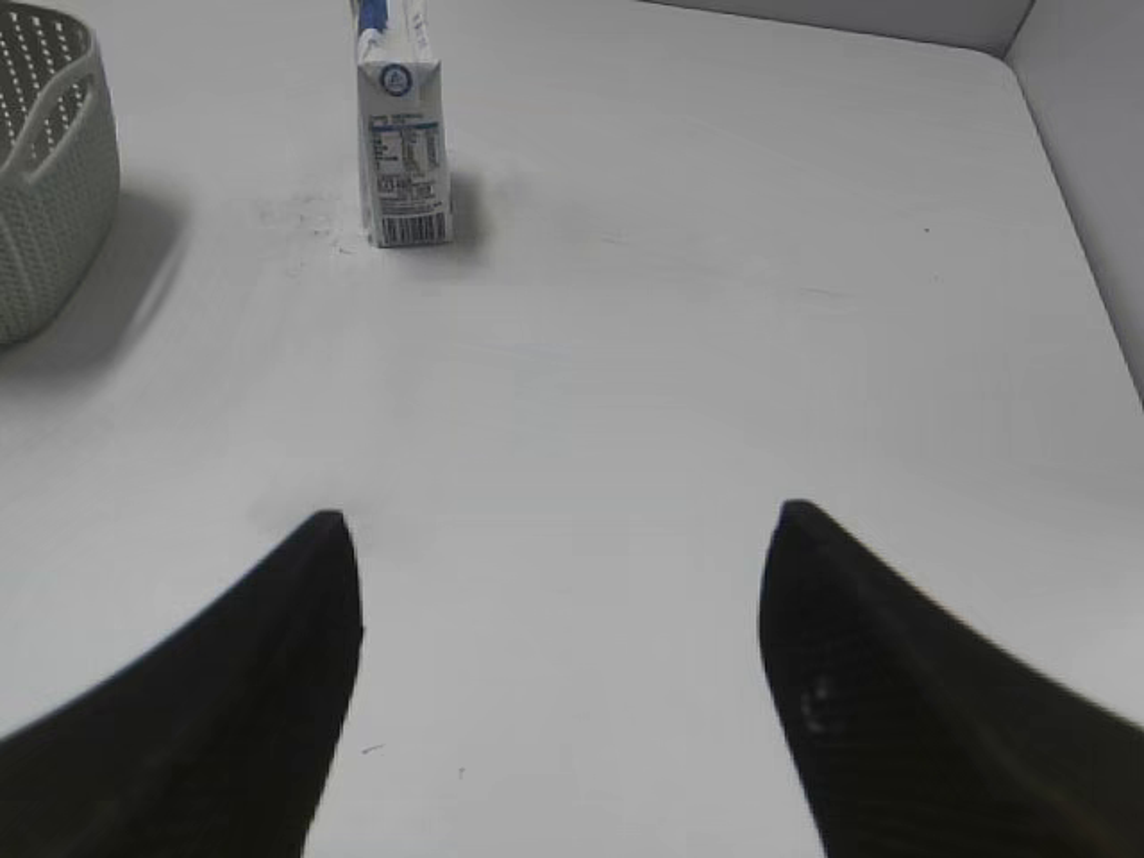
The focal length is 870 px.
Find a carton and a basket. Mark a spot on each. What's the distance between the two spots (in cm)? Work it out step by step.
Carton: pixel (403, 151), depth ≈ 41.0 cm
Basket: pixel (52, 161), depth ≈ 35.4 cm
Offset in the image plane ≈ 13.1 cm
Depth offset = 41.0 - 35.4 = 5.6 cm
Straight-line distance = √(offset in the image plane² + depth offset²) = √(13.1² + 5.6²) = 14.2 cm
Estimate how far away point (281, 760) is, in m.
0.090
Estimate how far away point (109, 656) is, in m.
0.305
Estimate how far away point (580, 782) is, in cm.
28.8
